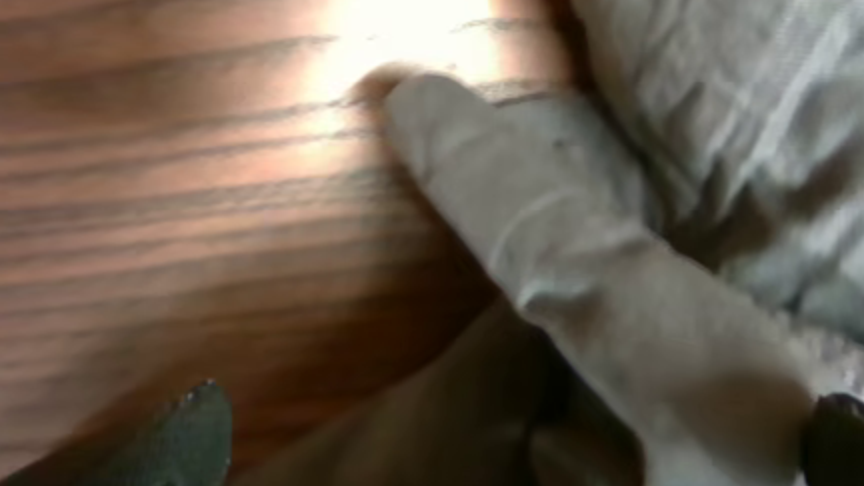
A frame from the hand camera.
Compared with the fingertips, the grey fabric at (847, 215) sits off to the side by 0.07m right.
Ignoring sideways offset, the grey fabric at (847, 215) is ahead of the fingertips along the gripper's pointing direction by 0.05m.
